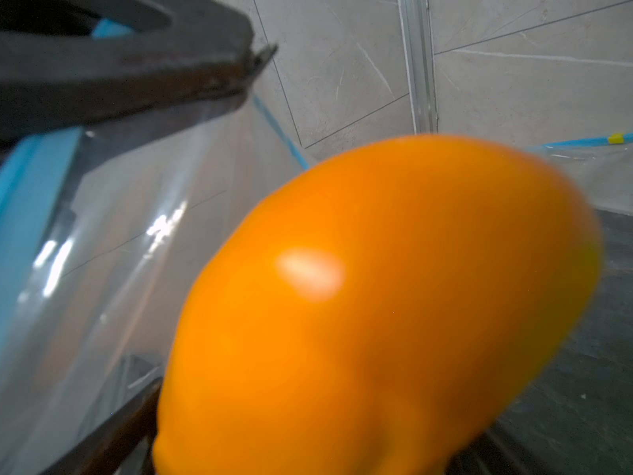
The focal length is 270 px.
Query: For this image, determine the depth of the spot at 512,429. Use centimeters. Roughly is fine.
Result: 23 centimeters
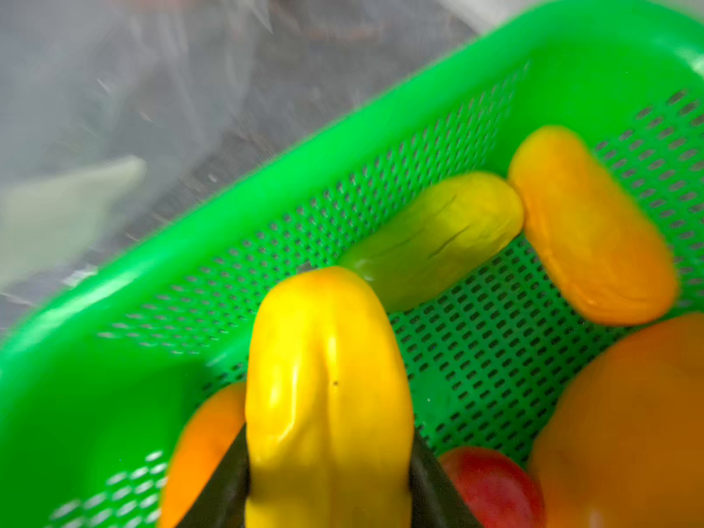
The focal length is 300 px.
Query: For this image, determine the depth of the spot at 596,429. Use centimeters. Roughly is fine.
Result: 15 centimeters
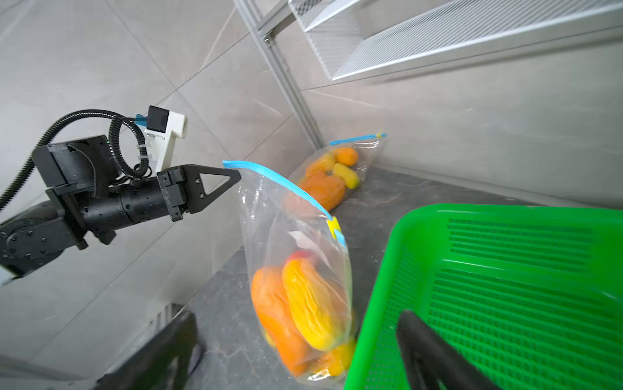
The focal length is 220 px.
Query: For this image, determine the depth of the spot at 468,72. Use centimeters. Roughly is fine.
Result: 33 centimeters
